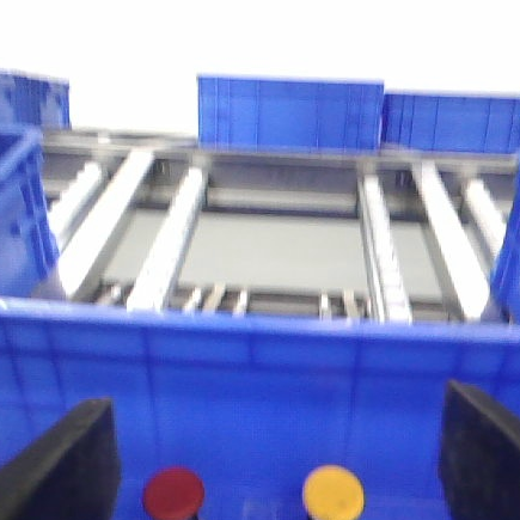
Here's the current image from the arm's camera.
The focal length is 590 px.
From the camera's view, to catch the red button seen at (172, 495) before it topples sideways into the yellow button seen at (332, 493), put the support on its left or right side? Right.
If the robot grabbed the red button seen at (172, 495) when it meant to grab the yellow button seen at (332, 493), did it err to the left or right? Left.
